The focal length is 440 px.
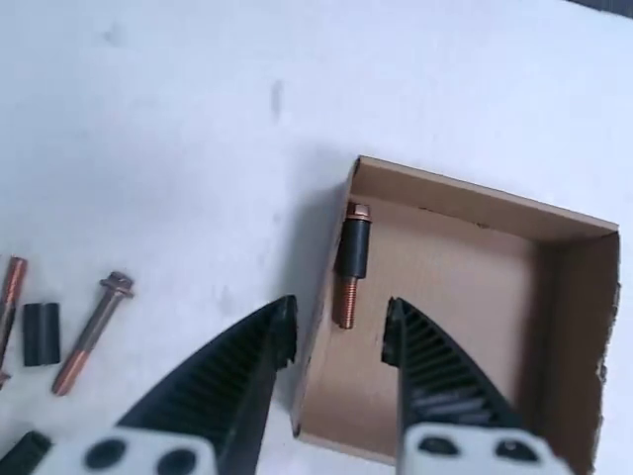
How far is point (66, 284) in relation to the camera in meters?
0.252

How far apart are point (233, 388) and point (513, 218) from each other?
0.224 metres

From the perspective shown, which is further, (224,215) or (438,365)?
(224,215)

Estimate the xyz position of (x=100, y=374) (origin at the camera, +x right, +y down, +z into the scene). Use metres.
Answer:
(-0.124, 0.076, 0.249)

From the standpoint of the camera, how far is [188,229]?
265 millimetres

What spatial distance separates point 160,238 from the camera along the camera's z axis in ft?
0.860

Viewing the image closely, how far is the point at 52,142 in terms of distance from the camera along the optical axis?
26.2 centimetres

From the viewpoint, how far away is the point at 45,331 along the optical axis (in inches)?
9.62

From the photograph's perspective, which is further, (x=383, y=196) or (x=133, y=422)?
(x=383, y=196)

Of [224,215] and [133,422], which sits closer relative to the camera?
[133,422]

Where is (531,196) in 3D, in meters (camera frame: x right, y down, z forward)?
(0.138, -0.027, 0.297)

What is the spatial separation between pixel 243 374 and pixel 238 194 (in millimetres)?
186

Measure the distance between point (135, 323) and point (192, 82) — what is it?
0.149 metres

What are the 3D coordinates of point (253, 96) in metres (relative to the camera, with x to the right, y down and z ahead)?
(-0.044, -0.089, 0.281)

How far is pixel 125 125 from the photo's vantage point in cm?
26.9

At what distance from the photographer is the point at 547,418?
27.4 centimetres

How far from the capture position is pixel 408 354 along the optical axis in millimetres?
104

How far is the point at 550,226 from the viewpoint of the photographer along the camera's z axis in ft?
0.878

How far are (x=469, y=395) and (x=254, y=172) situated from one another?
21.0 centimetres

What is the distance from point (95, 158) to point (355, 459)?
0.233m

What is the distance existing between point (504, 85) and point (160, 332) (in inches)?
10.80
